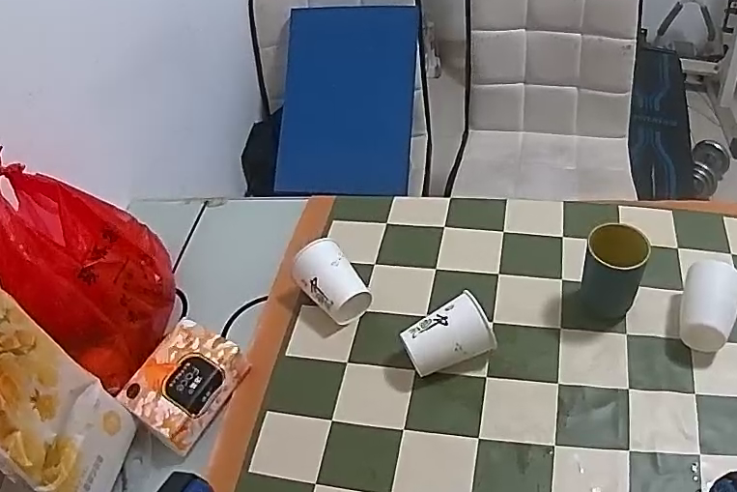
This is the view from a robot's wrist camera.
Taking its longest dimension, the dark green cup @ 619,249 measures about 0.116 metres.
